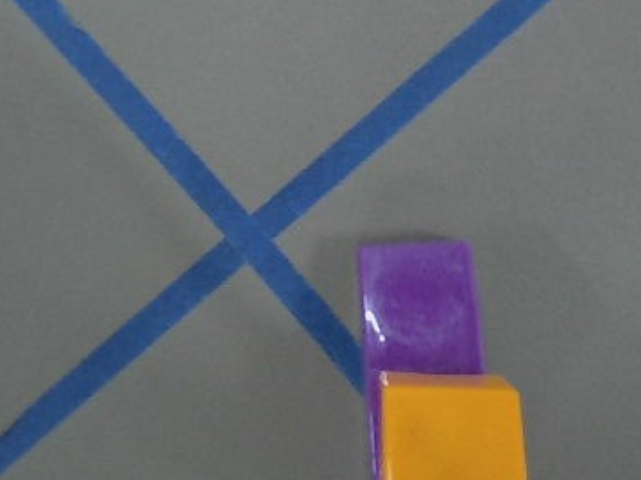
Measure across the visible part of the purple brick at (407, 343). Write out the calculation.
Physical size: about 3.0 cm
Edge pixels: (364, 346), (480, 338)
Size in the image = sqrt((480 - 364)^2 + (346 - 338)^2) = 116 px
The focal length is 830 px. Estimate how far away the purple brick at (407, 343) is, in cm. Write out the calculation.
Distance from the camera = focal length * physical size / size in the image = 830 * 3.0 / 116 = 21.5 cm
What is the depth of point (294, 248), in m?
0.245
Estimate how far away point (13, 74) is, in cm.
24.7
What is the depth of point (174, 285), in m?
0.247
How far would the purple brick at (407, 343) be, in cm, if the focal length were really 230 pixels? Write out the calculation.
Distance from the camera = focal length * physical size / size in the image = 230 * 3.0 / 116 = 5.9 cm
